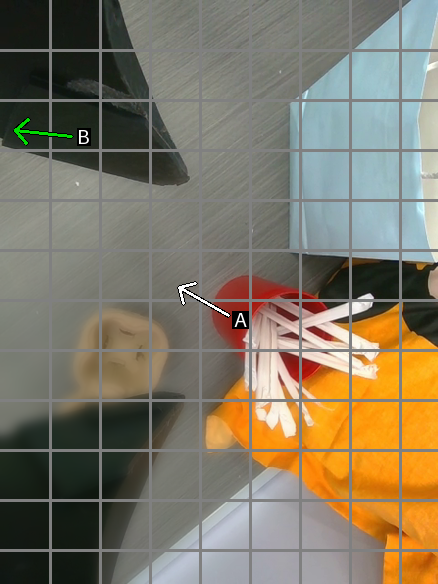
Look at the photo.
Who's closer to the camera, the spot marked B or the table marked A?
The spot marked B.

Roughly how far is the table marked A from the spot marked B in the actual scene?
About 402 mm.

